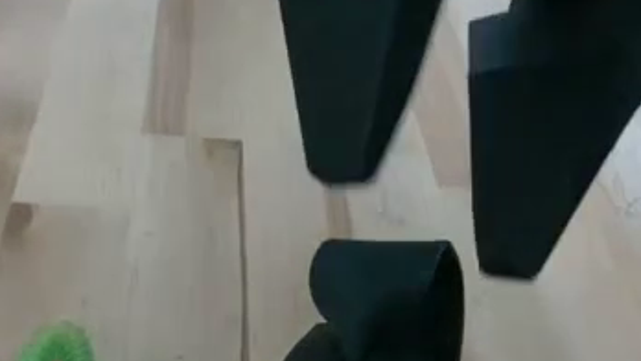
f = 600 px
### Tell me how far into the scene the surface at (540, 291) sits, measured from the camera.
24.1 cm

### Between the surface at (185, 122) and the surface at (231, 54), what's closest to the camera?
the surface at (185, 122)

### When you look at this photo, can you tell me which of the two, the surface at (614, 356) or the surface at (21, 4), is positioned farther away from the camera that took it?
the surface at (21, 4)

